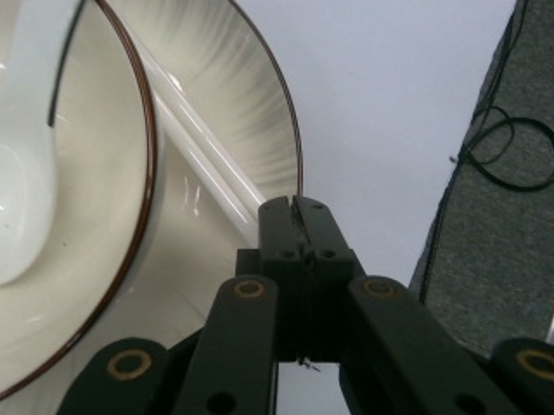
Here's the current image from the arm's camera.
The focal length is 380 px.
### Tell me how far into the scene the white chopstick at (x=206, y=163) sits, measured from the camera.
a. 5 inches
b. 3 inches
a. 5 inches

### What's the depth to the surface at (x=32, y=128)?
a. 9 inches
b. 4 inches
c. 6 inches
b. 4 inches

### Compare the depth of the surface at (x=296, y=76) and the surface at (x=262, y=156); which is closer to the camera?
a. the surface at (x=262, y=156)
b. the surface at (x=296, y=76)
a. the surface at (x=262, y=156)

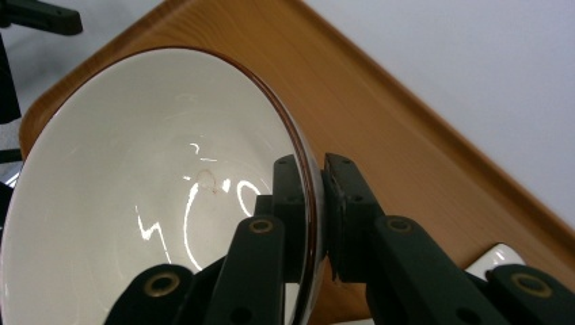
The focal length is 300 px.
### Tell me how far into the scene the bowl at (x=134, y=197) sits, measured from the camera.
a. 22 inches
b. 15 inches
c. 10 inches
d. 7 inches
d. 7 inches

### What's the depth to the surface at (x=90, y=272)?
a. 3 inches
b. 6 inches
c. 2 inches
b. 6 inches

### Compare the depth of the surface at (x=27, y=286) and the surface at (x=327, y=132); which is closer to the camera?
a. the surface at (x=27, y=286)
b. the surface at (x=327, y=132)
a. the surface at (x=27, y=286)

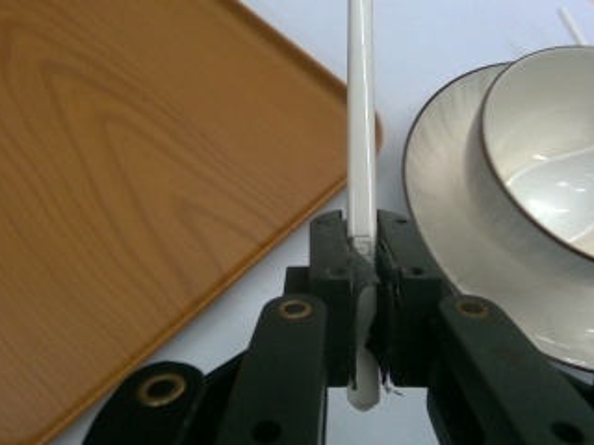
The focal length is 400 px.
### Tell me how far into the scene the plate at (x=451, y=119) sits, measured from the camera.
a. 3 inches
b. 5 inches
c. 9 inches
c. 9 inches

### What's the depth to the surface at (x=218, y=65)?
a. 11 inches
b. 23 inches
a. 11 inches

### Compare the depth of the surface at (x=516, y=34) and the surface at (x=513, y=310); which is closer to the camera?
a. the surface at (x=513, y=310)
b. the surface at (x=516, y=34)
a. the surface at (x=513, y=310)

